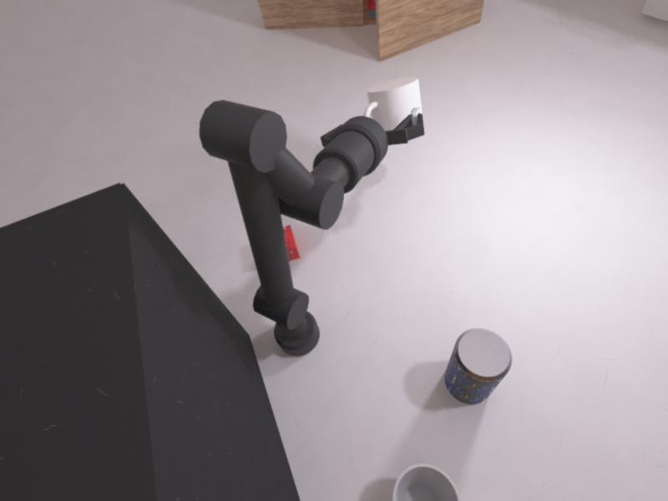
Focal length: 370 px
Quick one: the can seen at (477, 365) nearer the lens than the mug seen at (392, 101)? (Y/N)
=> Y
Quick one: the spot at pixel (408, 86) nearer the lens than the spot at pixel (437, 498)? (Y/N)
=> N
Quick one: the spot at pixel (58, 177) nearer the lens than the spot at pixel (154, 385)? (Y/N)
=> N
Quick one: the spot at pixel (86, 108) nearer the lens than the spot at pixel (261, 124)? (Y/N)
=> N
How long would a straight line from the mug seen at (392, 101) to the can seen at (477, 365) be? Reply in plain English.
=> Close to 43.5 centimeters.
